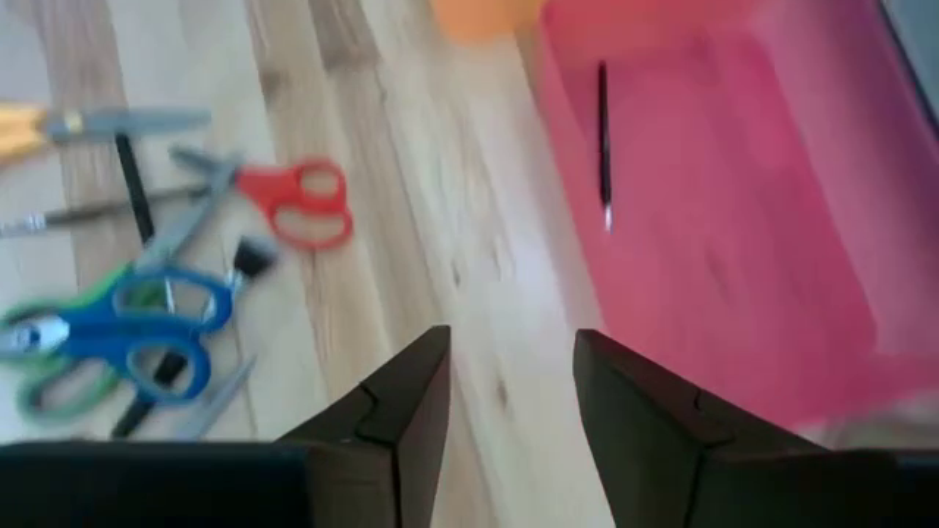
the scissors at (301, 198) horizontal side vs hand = left
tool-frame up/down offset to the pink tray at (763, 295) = down: 2.7in
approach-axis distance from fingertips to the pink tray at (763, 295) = 7.2in
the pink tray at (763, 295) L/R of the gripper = right
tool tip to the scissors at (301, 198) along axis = 7.9in
